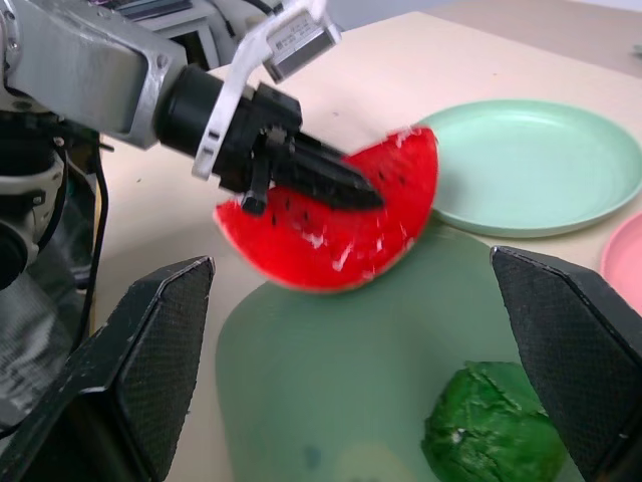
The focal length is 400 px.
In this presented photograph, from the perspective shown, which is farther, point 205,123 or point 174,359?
point 205,123

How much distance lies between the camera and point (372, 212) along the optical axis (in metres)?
0.253

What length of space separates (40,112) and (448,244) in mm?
267

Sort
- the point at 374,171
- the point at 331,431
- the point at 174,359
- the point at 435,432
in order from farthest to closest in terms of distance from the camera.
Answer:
the point at 374,171
the point at 331,431
the point at 435,432
the point at 174,359

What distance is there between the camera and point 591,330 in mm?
65

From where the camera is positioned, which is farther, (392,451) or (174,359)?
(392,451)

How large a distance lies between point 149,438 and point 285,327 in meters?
0.199

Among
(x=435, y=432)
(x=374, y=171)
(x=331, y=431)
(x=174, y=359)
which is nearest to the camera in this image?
(x=174, y=359)

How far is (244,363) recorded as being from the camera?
0.810ft

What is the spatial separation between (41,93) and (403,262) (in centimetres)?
23.1

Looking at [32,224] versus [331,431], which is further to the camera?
[32,224]

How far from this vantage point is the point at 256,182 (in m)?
0.208

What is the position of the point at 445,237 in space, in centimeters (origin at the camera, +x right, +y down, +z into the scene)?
(9.6, -0.2, 29.3)

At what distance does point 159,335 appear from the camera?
0.068 meters

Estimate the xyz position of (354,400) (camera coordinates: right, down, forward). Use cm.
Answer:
(2.1, 8.8, 21.7)

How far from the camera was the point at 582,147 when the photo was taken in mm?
335

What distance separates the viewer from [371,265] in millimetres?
248

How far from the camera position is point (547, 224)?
28.0cm

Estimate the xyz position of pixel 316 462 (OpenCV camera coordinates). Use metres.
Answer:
(0.000, 0.111, 0.197)

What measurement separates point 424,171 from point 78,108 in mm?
202

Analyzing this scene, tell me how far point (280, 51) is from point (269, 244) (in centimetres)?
10.4

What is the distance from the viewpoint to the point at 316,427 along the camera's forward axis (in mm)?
210
